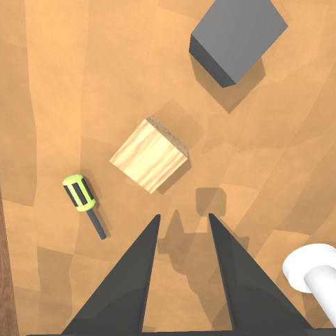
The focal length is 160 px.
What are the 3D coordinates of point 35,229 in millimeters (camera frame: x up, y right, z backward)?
(-91, -191, -260)

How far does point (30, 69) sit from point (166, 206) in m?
0.208

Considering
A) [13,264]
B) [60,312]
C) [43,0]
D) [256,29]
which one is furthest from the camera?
[60,312]

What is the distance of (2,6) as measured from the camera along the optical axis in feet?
0.522

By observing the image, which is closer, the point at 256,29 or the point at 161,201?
the point at 256,29

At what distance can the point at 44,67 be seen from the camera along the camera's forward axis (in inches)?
6.87

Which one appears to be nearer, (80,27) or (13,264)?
(80,27)

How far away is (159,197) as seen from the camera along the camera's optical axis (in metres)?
0.222

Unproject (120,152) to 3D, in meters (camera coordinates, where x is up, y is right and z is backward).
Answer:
(0.014, -0.042, -0.156)

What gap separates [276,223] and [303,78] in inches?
7.31

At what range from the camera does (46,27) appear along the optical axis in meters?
0.162

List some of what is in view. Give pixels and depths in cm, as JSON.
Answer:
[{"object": "block", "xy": [150, 154], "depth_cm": 15.4}, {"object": "screwdriver", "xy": [83, 199], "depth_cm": 20.7}, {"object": "cube", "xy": [234, 37], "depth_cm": 11.1}]

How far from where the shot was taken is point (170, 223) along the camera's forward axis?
9.35 inches

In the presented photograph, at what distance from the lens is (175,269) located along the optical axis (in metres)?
0.273

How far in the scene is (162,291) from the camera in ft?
0.976

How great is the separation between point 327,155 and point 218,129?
13.7cm

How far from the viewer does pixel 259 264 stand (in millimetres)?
256

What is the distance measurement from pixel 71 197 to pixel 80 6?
0.612ft
